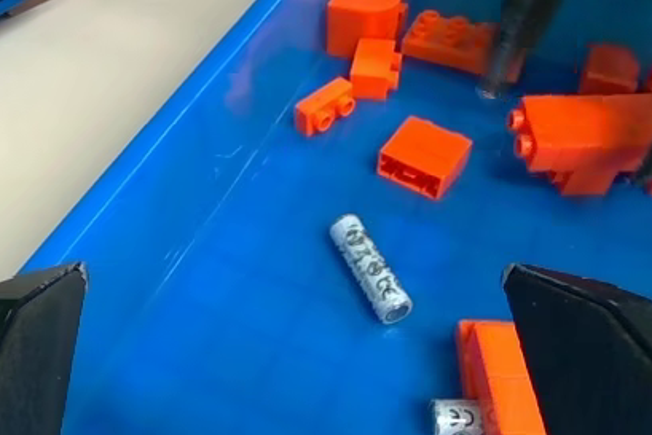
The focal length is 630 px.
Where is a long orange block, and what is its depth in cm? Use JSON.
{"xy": [456, 43], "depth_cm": 30.6}
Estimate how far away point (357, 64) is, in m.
0.293
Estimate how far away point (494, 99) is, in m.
0.293
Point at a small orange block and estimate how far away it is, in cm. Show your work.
Location: (424, 156)
Edges: (390, 141), (459, 173)
Span in the image = sqrt((459 - 390)^2 + (173 - 141)^2) = 76 px
True span: about 3.1 cm
Depth = focal length * true span / span in the image = 630 * 3.1 / 76 = 25.7 cm
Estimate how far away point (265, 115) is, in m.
0.281
